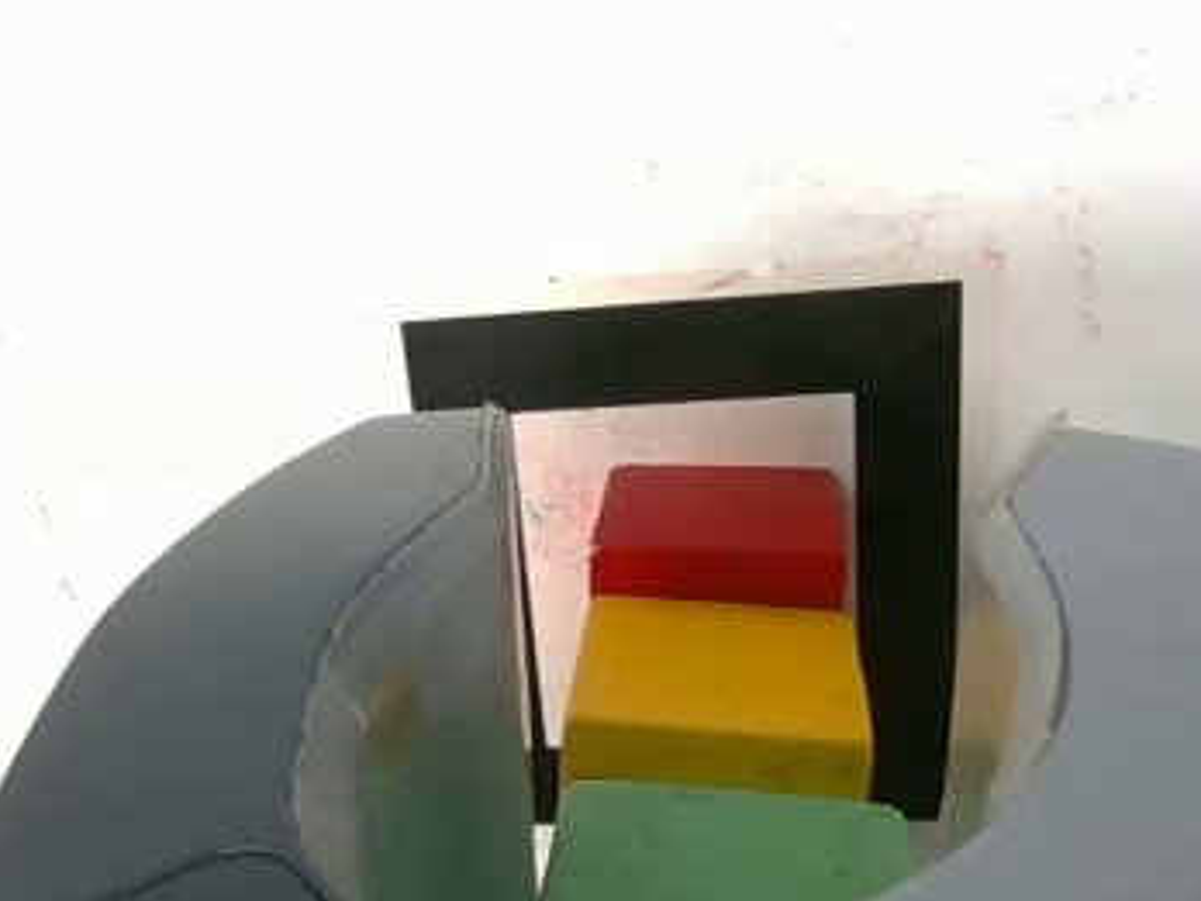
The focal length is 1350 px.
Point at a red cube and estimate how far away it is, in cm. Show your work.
Pixel: (685, 529)
Opposite edges: (597, 524), (845, 541)
Size in the image = √((845 - 597)² + (541 - 524)²) = 249 px
Physical size ≈ 4.0 cm
Depth = focal length × physical size / size in the image = 1350 × 4.0 / 249 = 21.7 cm
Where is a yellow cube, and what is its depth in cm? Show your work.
Pixel: (695, 692)
Opposite edges: (573, 688), (863, 704)
Size in the image = √((863 - 573)² + (704 - 688)²) = 290 px
Physical size ≈ 4.1 cm
Depth = focal length × physical size / size in the image = 1350 × 4.1 / 290 = 19.1 cm
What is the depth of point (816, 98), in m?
0.218
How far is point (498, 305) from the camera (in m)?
0.239
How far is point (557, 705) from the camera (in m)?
0.269
